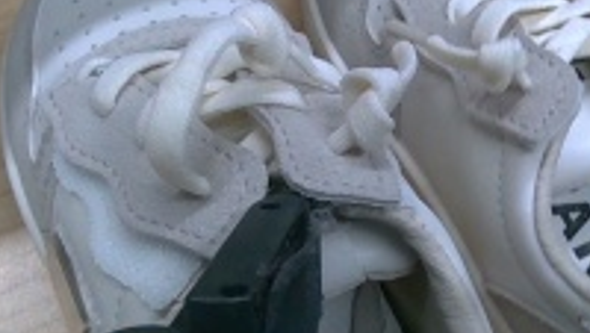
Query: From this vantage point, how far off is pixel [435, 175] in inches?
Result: 4.4
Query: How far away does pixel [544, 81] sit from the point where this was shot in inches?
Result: 3.7
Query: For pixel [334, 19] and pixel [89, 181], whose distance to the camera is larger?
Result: pixel [334, 19]
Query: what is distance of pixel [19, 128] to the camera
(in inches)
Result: 4.8
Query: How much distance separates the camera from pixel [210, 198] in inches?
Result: 3.7
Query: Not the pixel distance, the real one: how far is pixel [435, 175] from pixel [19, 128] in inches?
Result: 2.9
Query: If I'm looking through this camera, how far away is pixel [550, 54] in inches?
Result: 3.8
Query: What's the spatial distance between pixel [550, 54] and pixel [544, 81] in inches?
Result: 0.2
